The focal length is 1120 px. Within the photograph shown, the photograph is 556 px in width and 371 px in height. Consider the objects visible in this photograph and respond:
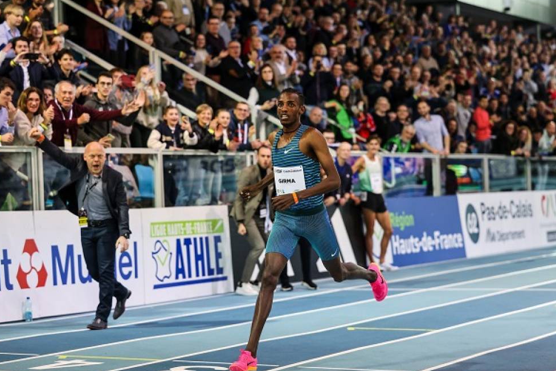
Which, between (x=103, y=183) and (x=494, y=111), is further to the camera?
(x=494, y=111)

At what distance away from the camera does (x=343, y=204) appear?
62.1 feet

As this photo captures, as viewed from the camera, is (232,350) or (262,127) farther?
(262,127)

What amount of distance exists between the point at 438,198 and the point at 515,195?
10.8 ft

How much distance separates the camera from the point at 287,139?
31.2ft

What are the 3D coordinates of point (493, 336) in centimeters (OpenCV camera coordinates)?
(210, 147, 1089)

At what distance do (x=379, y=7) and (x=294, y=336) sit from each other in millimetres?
20171

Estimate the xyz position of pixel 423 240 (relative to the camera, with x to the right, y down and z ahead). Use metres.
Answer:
(2.80, 1.06, 21.53)

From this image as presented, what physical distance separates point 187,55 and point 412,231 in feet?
17.7

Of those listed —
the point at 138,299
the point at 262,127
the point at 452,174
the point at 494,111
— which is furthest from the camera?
the point at 494,111

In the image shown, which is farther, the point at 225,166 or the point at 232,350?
the point at 225,166

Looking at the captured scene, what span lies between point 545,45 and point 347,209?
22.4 meters

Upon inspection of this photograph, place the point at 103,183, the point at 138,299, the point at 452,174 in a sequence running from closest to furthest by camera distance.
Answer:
the point at 103,183 < the point at 138,299 < the point at 452,174

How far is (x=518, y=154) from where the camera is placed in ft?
82.8

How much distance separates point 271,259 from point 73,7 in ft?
37.7

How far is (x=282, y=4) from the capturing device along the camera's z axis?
2552 cm

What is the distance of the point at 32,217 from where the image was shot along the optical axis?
45.2ft

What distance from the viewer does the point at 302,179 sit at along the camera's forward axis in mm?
9414

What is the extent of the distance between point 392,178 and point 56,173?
8.15 m

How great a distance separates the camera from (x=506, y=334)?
11.0 m

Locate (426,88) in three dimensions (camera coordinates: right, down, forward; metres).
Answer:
(3.63, -2.37, 27.20)

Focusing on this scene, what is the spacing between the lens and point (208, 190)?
16484 mm

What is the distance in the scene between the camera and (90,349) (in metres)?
10.7
